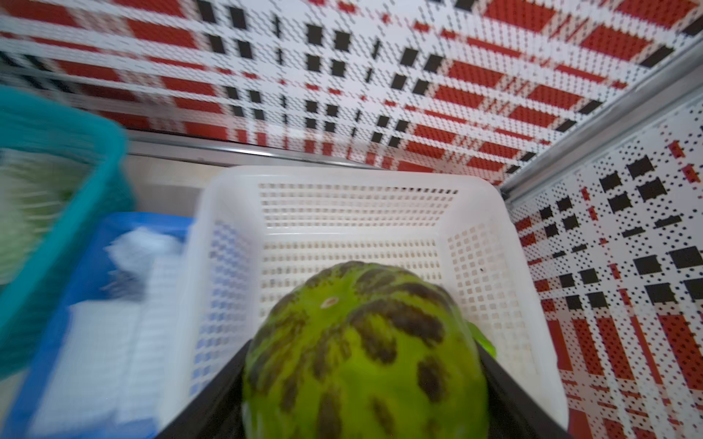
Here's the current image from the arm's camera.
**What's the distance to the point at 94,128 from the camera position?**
Approximately 24.6 centimetres.

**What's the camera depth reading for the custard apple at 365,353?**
Approximately 5.5 centimetres.

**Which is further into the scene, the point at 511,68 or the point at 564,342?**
The point at 564,342.

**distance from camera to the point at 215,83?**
Approximately 32.7 centimetres.

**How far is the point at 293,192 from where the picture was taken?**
Approximately 29.1 centimetres.

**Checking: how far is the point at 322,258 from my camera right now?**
Approximately 34.3 centimetres.

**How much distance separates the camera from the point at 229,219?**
Approximately 27.0 centimetres.

